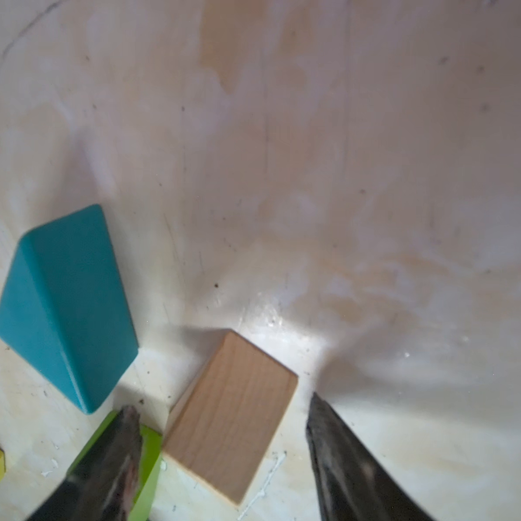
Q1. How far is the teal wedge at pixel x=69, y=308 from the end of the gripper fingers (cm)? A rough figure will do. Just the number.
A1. 6

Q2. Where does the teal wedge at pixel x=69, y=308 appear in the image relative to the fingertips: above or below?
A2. above

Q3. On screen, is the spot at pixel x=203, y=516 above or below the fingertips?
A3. below

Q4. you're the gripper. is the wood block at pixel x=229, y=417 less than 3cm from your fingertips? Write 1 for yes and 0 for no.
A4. 1

